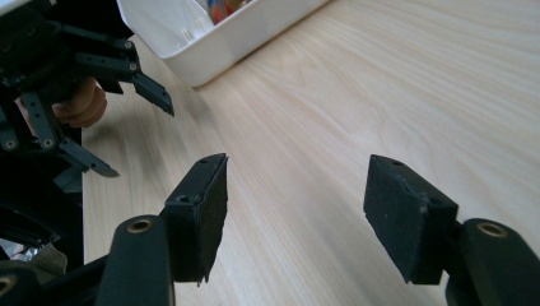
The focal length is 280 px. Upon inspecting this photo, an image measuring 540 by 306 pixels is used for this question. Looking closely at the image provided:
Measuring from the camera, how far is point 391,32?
0.244 meters

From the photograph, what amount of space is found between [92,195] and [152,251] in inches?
10.43

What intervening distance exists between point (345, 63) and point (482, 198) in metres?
0.150

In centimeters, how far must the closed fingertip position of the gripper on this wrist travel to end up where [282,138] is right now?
11.0

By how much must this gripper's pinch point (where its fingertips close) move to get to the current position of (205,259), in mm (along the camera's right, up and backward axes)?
(-26, -22, 38)

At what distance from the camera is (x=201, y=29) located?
0.378 m

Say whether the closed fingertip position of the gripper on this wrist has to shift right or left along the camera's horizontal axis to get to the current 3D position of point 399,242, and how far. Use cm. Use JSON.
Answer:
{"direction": "right", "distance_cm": 2.8}

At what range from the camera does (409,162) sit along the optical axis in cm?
17.0

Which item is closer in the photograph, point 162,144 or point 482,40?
point 482,40

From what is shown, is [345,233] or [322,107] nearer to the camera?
[345,233]

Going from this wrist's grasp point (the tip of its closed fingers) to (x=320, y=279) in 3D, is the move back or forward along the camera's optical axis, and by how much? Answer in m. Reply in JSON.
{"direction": "forward", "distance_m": 0.039}

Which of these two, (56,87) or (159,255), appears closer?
(159,255)

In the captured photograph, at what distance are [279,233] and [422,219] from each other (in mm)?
117

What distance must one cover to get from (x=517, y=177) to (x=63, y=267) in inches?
15.90

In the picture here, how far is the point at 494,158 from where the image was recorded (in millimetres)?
153

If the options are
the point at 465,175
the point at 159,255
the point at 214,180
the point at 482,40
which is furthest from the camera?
the point at 482,40

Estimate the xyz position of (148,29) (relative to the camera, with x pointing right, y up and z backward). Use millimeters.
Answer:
(-150, 152, -342)

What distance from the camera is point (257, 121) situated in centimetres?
24.3

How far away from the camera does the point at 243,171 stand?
0.216 m

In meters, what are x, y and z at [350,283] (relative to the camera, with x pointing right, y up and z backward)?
(0.043, -0.069, -0.145)

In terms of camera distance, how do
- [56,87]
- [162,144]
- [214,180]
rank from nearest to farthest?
[214,180]
[56,87]
[162,144]

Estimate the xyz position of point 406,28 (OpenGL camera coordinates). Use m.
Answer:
(0.119, 0.108, -0.239)

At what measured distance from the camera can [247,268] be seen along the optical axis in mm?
170

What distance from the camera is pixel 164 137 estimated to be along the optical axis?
28.4 centimetres

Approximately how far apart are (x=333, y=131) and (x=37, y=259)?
35.8cm

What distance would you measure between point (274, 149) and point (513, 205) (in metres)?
0.146

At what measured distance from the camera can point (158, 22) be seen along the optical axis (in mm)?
359
